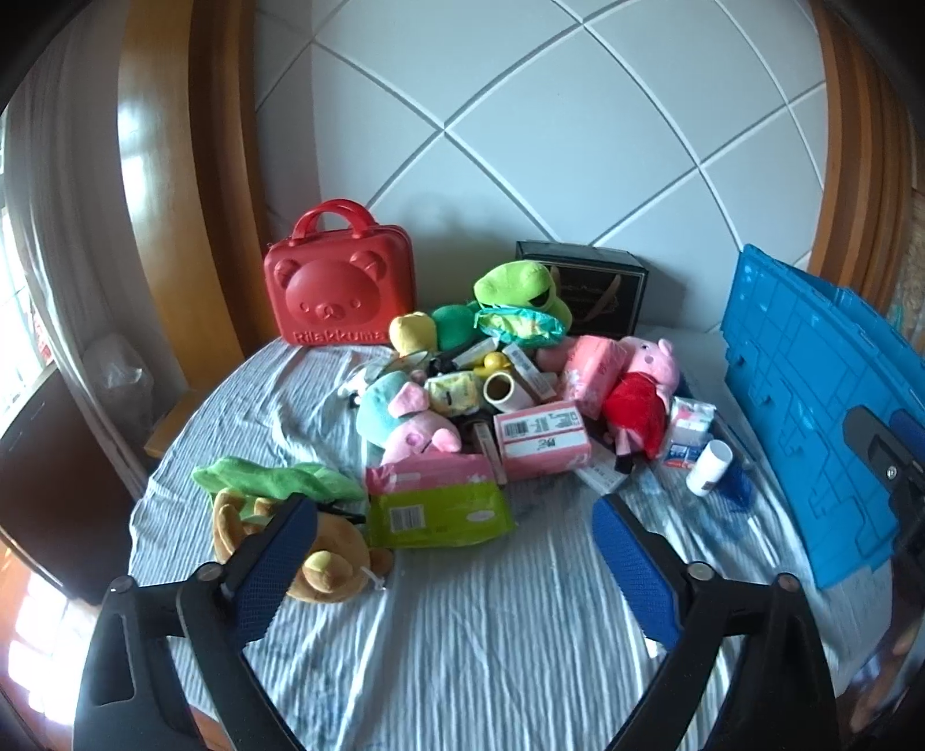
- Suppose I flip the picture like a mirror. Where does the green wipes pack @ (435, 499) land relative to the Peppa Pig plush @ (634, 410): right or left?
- Right.
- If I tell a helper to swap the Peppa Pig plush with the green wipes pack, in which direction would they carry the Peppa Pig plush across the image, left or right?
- Left.
